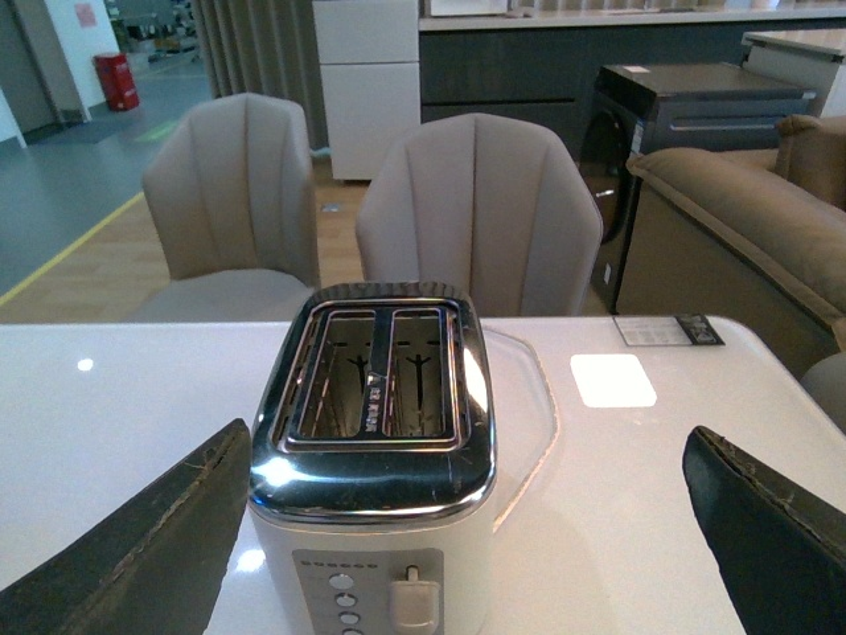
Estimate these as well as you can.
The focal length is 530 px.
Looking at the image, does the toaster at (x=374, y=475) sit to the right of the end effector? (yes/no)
no
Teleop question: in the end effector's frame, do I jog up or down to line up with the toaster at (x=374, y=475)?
down
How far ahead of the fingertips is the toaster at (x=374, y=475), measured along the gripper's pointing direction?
13.4 centimeters
